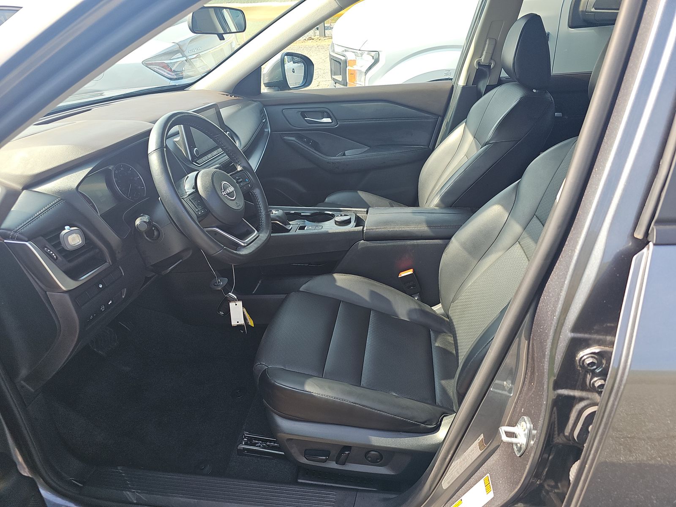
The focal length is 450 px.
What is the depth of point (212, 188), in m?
0.974
